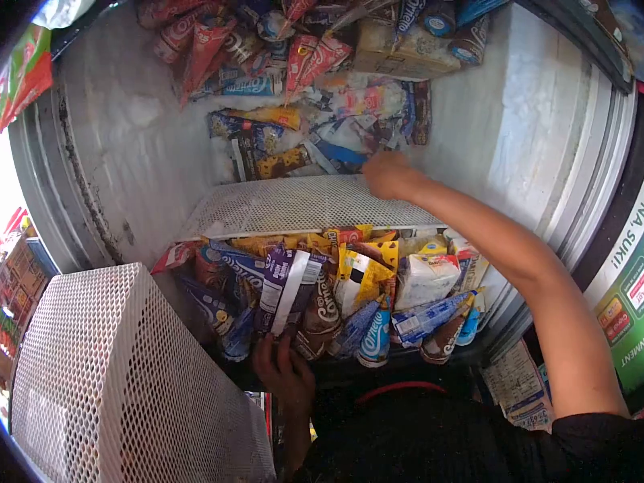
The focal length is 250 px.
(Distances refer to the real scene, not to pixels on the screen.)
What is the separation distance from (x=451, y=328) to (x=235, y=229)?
355 millimetres

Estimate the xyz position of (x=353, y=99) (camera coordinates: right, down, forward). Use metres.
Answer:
(0.072, -0.345, 0.528)

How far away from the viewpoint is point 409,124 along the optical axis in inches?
19.74

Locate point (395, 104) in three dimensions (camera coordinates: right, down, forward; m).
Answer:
(0.180, -0.345, 0.535)

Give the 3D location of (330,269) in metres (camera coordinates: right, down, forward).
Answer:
(0.011, 0.035, 0.308)

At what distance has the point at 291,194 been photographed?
1.471 feet

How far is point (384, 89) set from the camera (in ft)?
1.69

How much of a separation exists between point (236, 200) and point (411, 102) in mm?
442

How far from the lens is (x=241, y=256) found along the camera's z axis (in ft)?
1.03

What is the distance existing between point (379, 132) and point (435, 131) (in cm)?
18.2

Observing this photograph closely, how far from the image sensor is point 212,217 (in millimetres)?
394

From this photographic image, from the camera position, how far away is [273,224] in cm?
36.9

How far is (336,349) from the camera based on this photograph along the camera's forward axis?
37.0cm

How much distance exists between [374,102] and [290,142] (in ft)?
0.76

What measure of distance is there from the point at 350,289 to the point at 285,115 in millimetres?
419

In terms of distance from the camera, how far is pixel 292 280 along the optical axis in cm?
27.7

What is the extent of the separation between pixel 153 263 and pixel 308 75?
1.309ft

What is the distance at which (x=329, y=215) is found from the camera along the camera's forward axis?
38.4 centimetres
